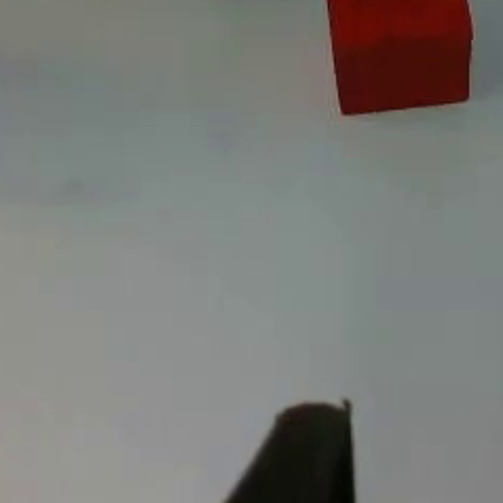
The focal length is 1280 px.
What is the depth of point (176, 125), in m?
0.47
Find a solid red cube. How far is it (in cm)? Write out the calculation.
Pixel: (398, 7)
Opposite edges: (329, 24), (468, 9)
Size in the image = √((468 - 329)² + (24 - 9)²) = 140 px
True size ≈ 4.8 cm
Depth = focal length · true size / size in the image = 1280 · 4.8 / 140 = 43.9 cm
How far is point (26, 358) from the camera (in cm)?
43.1
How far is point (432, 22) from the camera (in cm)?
43.6
